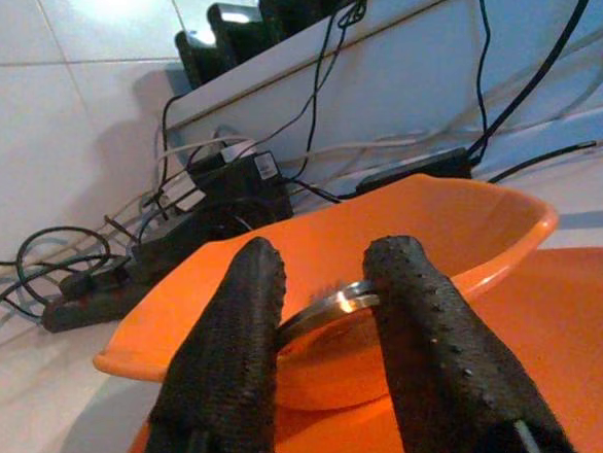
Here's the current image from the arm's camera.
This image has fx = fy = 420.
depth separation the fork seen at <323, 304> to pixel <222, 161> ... 484 millimeters.
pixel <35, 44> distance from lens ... 574 millimeters.
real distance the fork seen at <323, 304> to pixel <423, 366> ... 28 millimeters.
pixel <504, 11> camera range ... 402 millimeters.
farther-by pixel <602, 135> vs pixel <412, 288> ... 326 millimeters.
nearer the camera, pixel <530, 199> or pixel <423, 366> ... Pixel <423, 366>.
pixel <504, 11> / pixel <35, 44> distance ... 600 millimeters.
